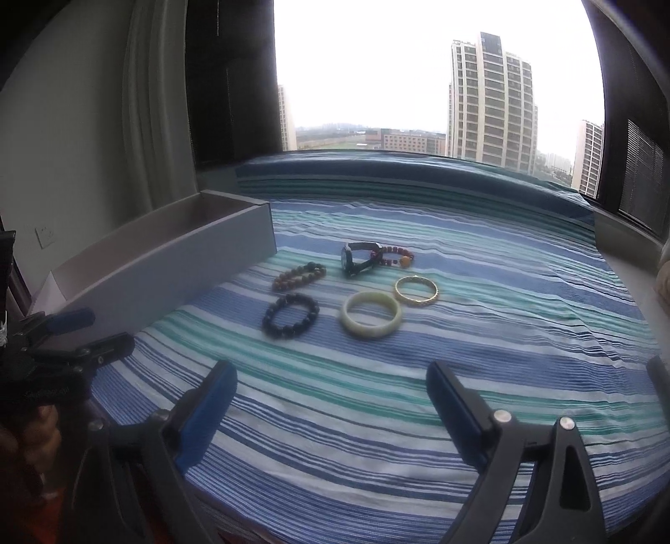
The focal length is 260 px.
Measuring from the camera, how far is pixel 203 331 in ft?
1.02

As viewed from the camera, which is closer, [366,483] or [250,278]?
[366,483]

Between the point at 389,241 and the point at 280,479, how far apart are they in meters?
0.44

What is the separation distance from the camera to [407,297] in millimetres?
353

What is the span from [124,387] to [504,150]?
110.6cm

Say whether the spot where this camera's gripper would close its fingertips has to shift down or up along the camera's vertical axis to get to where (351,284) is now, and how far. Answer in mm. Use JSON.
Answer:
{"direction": "up", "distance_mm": 42}

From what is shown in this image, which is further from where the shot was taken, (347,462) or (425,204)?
(425,204)

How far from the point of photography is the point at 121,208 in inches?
31.67

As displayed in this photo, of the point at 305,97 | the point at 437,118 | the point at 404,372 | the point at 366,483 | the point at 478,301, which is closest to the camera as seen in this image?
the point at 366,483

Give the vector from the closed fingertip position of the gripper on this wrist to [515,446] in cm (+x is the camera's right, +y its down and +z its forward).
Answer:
(5.4, 1.1, -7.8)

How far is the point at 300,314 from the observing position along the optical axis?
1.103ft

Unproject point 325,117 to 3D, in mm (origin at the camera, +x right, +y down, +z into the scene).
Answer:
(-22, -614, 785)

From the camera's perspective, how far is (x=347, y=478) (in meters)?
0.17

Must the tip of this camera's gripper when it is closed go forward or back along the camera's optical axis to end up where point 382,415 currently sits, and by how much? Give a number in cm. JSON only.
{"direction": "forward", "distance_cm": 8.5}

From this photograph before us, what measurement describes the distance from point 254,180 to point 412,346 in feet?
2.54

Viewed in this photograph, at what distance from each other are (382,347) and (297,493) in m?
0.18

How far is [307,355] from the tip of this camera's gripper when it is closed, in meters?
0.16

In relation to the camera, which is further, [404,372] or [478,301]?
[478,301]

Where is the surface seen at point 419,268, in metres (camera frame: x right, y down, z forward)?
(0.146, -0.032, 0.413)

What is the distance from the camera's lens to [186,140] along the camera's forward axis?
0.70 metres

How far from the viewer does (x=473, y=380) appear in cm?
23.4

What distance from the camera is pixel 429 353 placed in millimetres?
269

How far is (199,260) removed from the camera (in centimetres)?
35.8

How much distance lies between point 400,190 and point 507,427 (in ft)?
2.35

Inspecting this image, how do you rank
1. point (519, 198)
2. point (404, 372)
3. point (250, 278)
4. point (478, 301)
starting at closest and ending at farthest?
point (404, 372) → point (478, 301) → point (250, 278) → point (519, 198)

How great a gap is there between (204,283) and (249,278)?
75 mm

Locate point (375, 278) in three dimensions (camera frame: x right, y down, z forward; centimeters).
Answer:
(6.8, -1.4, 39.4)
